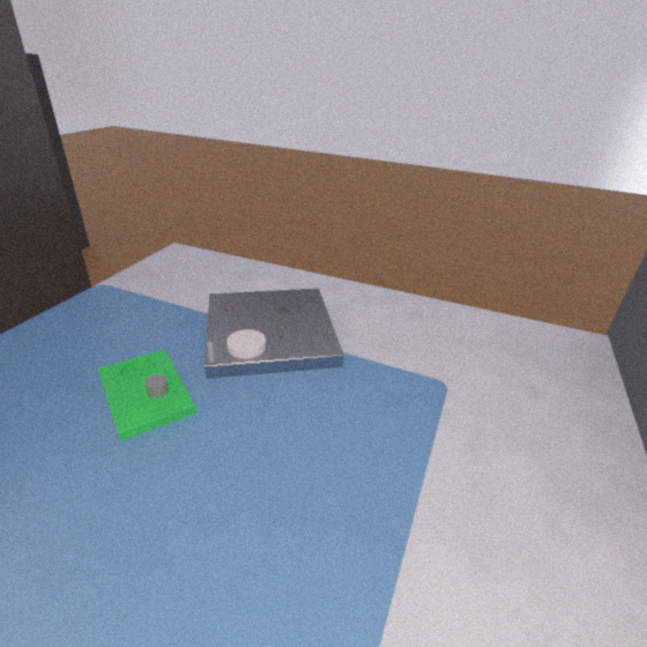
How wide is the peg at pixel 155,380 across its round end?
around 2.2 cm
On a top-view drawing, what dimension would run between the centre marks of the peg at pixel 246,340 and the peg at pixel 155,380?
around 11.3 cm
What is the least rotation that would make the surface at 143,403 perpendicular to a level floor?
around 90°
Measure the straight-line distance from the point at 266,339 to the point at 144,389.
around 15.2 cm
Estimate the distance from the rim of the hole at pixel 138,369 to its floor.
around 0.4 cm
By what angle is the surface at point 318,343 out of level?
around 0°
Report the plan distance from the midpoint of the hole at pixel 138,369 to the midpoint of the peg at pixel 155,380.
around 4.8 cm
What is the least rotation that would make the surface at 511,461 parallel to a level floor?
around 0°
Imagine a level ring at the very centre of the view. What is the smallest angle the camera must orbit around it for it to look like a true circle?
around 57°
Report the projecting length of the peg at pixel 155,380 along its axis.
around 1.5 cm
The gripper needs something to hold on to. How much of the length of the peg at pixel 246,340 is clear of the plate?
around 1.0 cm
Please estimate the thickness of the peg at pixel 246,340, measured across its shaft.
around 4.6 cm
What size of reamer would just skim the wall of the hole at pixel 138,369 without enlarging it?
around 3.8 cm
